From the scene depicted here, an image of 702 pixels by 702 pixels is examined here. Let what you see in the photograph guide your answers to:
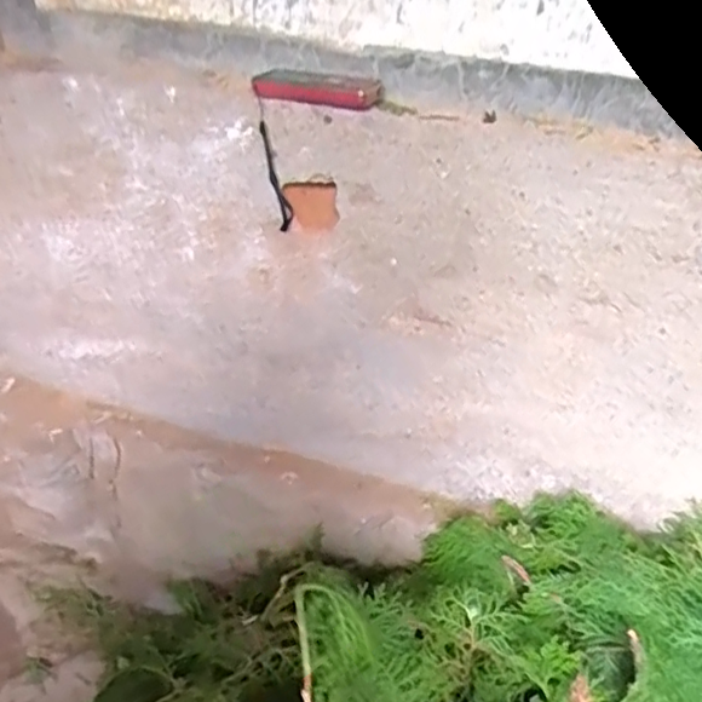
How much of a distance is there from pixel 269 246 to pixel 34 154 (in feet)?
0.975

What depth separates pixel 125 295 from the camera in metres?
0.881

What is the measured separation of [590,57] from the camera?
2.131 feet

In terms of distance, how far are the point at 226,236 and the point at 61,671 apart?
58.3 centimetres

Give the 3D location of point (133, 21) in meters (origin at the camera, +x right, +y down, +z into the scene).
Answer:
(-0.230, -0.349, 0.755)

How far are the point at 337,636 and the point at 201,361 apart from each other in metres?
0.557

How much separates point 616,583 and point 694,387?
0.201 meters

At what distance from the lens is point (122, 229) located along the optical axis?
2.709 feet

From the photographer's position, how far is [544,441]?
76.6 centimetres

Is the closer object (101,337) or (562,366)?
(562,366)

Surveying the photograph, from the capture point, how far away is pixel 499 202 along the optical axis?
0.674 metres

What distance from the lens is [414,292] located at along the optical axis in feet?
2.441

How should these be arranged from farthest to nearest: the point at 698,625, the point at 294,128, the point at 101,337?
the point at 101,337 → the point at 294,128 → the point at 698,625

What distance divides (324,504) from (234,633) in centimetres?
17.7

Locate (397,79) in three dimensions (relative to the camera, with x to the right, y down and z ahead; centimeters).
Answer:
(4.6, -26.7, 70.1)

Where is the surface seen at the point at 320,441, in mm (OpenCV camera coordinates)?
(-37, 108, 858)

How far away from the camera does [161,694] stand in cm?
79.1

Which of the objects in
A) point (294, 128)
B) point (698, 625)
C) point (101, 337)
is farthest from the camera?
point (101, 337)

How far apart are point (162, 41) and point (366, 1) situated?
0.221m

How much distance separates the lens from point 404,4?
2.199ft

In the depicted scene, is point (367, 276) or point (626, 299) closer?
point (626, 299)

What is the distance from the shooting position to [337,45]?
2.327 ft

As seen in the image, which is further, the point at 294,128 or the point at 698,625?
the point at 294,128
